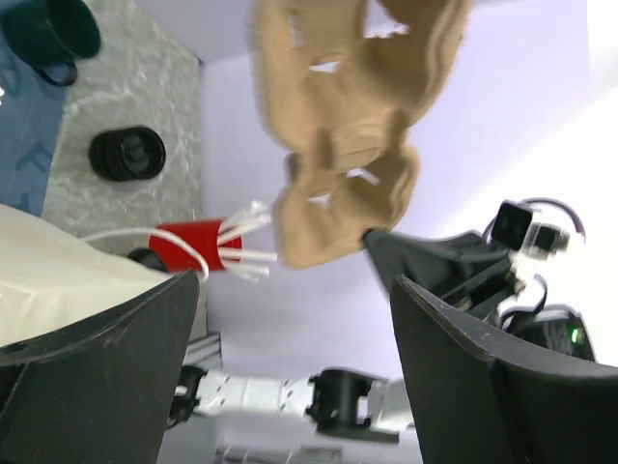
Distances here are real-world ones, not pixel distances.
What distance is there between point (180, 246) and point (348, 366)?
0.462 metres

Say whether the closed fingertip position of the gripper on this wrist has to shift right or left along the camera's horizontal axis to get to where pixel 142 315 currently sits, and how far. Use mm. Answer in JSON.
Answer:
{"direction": "left", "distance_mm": 38}

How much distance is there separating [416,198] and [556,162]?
284 millimetres

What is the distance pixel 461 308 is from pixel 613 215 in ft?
2.127

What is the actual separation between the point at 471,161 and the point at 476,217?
0.390 feet

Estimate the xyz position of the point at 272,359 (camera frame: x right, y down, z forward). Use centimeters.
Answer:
(-8.5, 30.5, 92.4)

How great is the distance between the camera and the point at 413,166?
25.0 centimetres

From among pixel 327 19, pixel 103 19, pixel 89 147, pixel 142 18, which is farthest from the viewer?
pixel 142 18

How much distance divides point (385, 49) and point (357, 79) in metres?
0.021

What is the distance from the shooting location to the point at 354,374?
583 mm

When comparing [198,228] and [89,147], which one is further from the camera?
[198,228]

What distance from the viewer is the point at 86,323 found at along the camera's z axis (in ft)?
0.301

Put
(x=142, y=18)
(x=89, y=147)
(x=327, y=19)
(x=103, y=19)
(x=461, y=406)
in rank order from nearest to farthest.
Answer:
(x=461, y=406)
(x=327, y=19)
(x=89, y=147)
(x=103, y=19)
(x=142, y=18)

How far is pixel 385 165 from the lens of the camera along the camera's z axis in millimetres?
256

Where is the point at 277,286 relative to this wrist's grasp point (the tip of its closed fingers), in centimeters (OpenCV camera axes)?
(-6.8, 10.9, 77.6)

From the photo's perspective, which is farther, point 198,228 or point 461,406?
point 198,228

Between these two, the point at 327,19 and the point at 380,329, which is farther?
the point at 380,329

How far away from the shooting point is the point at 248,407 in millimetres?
601

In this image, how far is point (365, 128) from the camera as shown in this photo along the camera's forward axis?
21.8cm

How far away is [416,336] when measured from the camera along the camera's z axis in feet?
0.364

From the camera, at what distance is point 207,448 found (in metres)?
0.890

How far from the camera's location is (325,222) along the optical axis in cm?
28.2

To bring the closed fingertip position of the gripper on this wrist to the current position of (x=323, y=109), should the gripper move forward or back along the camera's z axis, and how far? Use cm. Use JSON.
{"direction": "forward", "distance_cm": 5.9}

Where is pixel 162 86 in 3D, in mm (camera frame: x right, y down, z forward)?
(-319, -325, 826)

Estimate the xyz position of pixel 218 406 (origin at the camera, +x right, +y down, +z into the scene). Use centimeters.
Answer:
(-14.5, 28.1, 61.4)

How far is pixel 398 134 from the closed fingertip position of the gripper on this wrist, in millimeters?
126

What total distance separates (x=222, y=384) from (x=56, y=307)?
0.399 m
